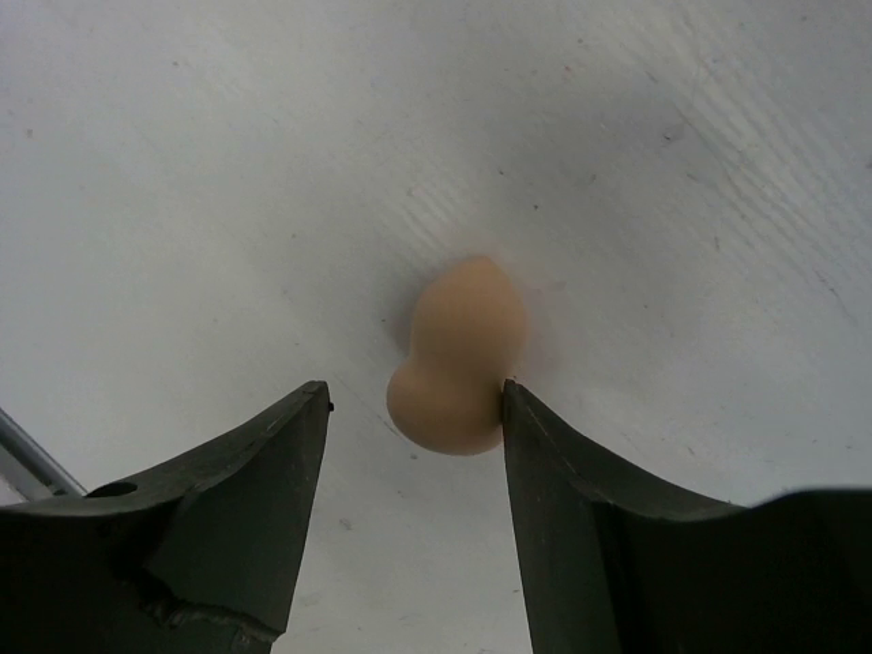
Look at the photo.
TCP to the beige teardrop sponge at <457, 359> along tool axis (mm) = 9
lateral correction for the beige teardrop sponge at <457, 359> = right
